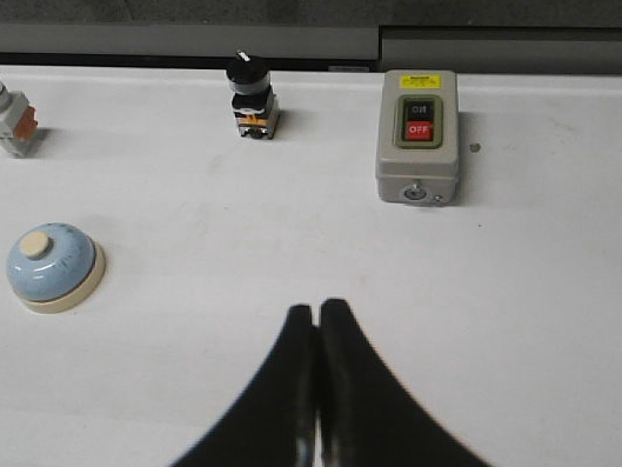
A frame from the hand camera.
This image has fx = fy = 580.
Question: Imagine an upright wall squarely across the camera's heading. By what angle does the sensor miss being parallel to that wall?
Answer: 55 degrees.

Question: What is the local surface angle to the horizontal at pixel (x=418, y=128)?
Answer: 3 degrees.

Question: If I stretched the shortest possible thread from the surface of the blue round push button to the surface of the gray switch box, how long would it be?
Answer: 21 cm.

